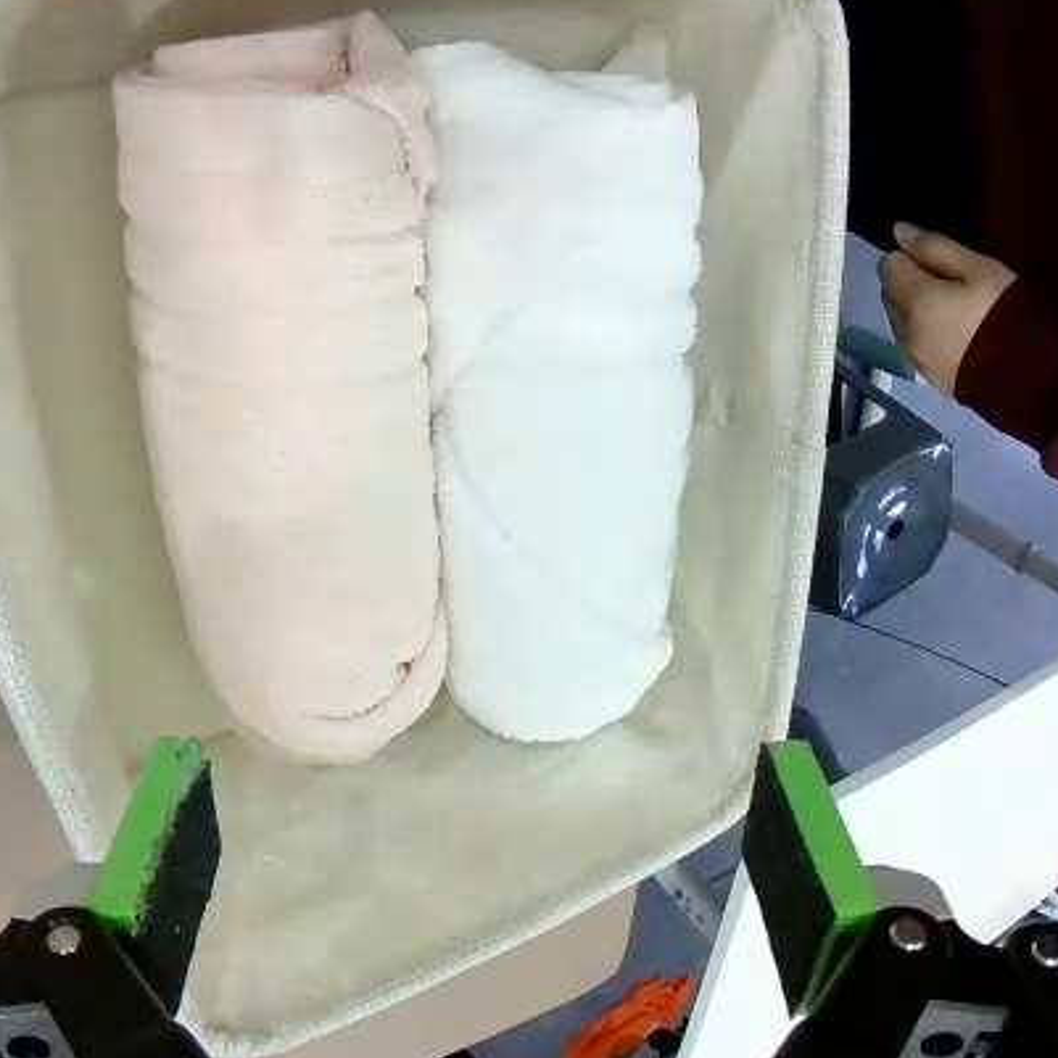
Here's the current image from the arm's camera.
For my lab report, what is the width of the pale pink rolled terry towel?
Looks like 7.6 centimetres.
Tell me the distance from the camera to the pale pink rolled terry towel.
22.0 centimetres, roughly.
